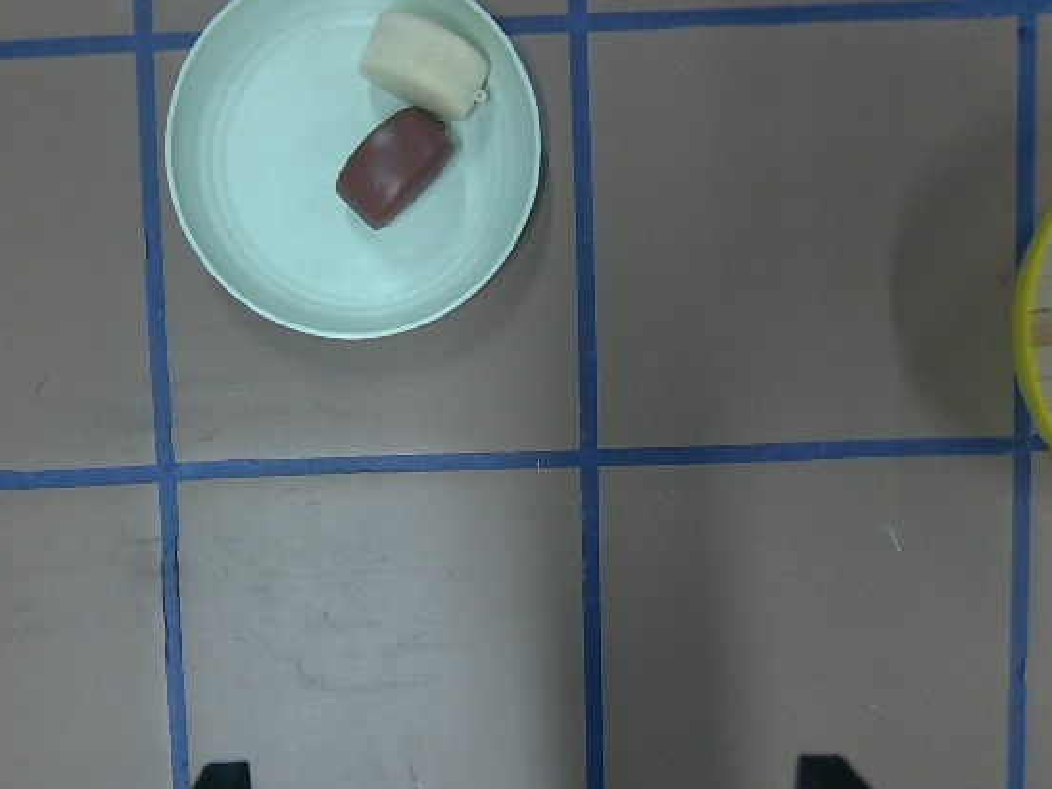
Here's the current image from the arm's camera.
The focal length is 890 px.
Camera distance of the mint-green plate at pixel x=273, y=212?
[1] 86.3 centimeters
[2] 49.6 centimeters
2
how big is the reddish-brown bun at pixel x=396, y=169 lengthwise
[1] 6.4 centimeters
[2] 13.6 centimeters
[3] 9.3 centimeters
1
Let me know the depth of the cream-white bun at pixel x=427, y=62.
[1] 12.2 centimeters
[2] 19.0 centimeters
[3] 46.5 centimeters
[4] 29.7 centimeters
3
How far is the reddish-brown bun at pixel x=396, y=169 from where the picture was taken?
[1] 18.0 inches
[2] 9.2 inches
1
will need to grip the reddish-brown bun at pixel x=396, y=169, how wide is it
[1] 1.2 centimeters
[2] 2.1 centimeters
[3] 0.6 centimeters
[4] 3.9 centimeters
4
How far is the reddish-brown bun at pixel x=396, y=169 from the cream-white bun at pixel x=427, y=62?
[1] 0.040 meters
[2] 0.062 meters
2
